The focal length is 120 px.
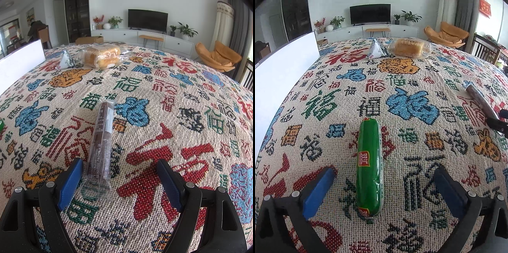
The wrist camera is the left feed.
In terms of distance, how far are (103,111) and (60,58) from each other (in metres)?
0.373

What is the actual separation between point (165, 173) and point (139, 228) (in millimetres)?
56

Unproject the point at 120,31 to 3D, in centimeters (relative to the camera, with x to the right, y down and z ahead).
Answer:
(-8.6, -214.1, 207.3)

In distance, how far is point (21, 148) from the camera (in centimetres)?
11.8

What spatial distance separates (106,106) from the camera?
0.476ft

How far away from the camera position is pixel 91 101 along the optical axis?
0.179 meters

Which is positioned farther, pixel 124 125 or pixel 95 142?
pixel 124 125

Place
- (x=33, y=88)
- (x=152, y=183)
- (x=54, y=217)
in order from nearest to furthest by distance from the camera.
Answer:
(x=54, y=217) → (x=152, y=183) → (x=33, y=88)

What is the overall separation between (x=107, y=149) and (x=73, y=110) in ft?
0.296

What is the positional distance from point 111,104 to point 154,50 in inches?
15.48

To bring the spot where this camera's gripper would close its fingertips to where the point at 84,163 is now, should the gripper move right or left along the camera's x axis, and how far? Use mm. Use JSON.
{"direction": "left", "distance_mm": 36}

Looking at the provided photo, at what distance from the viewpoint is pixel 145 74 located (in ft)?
0.802

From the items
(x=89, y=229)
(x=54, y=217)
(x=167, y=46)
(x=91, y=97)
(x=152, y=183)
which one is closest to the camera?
(x=54, y=217)

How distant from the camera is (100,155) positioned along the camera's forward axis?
4.29 inches

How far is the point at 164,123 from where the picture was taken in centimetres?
15.8

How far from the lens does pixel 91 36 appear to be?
2.090 metres

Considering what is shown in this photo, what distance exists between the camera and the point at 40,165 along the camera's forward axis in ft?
0.350

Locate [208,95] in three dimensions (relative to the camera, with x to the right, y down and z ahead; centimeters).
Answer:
(18.4, -6.9, 21.7)

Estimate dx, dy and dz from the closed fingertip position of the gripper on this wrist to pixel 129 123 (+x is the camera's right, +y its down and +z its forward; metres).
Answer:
(0.011, -0.043, 0.026)

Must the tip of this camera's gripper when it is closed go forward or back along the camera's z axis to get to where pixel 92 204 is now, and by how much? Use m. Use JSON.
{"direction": "back", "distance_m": 0.039}

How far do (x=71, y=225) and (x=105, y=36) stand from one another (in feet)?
10.320

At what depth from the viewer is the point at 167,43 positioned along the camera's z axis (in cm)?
197.2

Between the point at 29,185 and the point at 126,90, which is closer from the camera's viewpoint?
the point at 29,185

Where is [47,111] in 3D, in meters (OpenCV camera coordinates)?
(-0.126, -0.025, 0.163)

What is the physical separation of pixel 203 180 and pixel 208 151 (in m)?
0.043

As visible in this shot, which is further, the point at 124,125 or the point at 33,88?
the point at 33,88

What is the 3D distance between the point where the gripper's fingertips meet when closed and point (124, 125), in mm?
47
